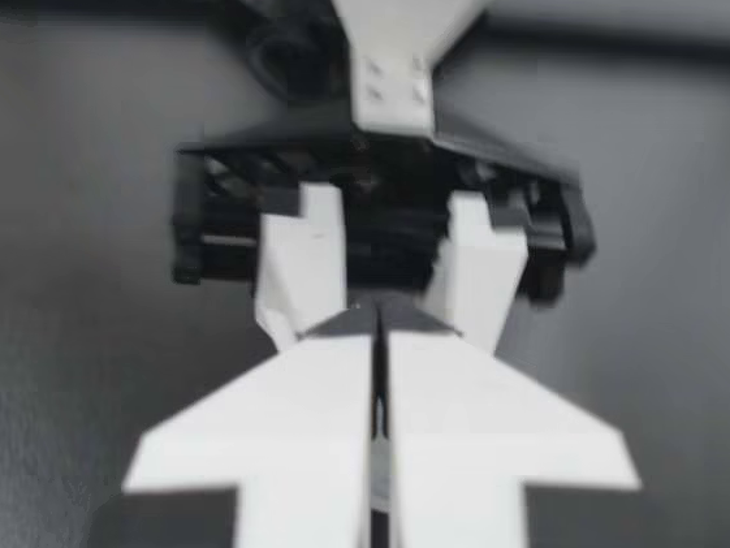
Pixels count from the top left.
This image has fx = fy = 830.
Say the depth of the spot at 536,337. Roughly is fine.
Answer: I'd say 39 cm.
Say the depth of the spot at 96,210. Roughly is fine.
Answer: I'd say 43 cm.
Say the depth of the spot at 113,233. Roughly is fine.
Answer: I'd say 42 cm.
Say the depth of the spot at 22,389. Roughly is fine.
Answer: I'd say 35 cm.
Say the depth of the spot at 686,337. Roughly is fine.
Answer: I'd say 40 cm.
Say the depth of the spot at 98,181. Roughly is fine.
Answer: I'd say 44 cm.
